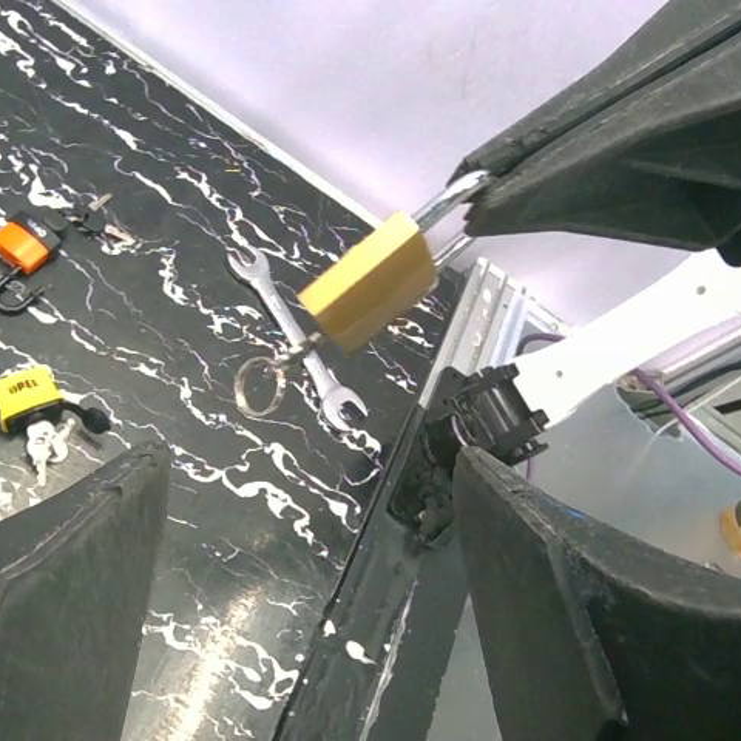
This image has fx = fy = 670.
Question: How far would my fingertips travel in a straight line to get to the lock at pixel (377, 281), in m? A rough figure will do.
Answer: The separation between the fingertips and the lock at pixel (377, 281) measures 0.04m.

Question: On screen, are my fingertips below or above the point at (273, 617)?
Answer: The fingertips appear above the point at (273, 617) in the picture.

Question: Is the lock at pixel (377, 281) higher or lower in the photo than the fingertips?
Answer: In the photo, the lock at pixel (377, 281) appears higher than the fingertips.

